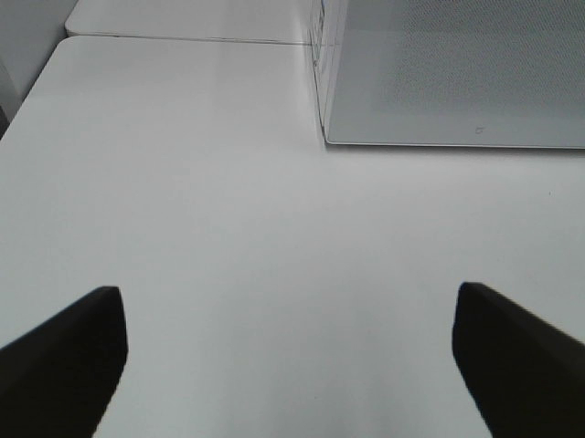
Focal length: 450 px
Q: how far are the fingertips from the white box microwave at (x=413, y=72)? Answer: Roughly 387 millimetres.
